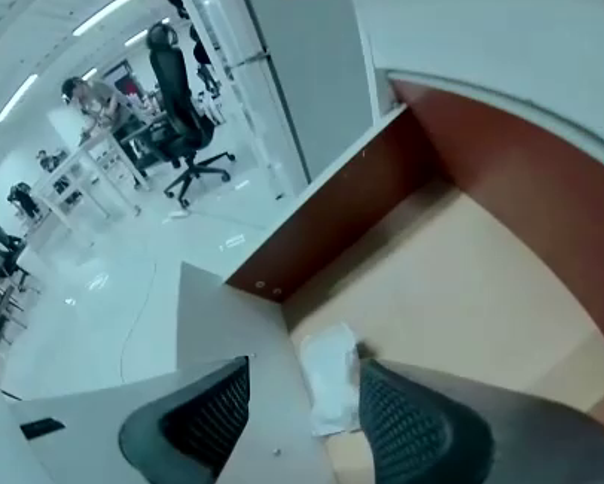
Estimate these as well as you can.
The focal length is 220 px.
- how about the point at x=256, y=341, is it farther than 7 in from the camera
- Yes
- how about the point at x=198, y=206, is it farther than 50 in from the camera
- Yes
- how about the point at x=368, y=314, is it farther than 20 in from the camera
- No
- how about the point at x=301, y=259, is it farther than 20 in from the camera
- No
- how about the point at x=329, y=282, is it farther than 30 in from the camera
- No
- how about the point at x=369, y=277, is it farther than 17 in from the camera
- No
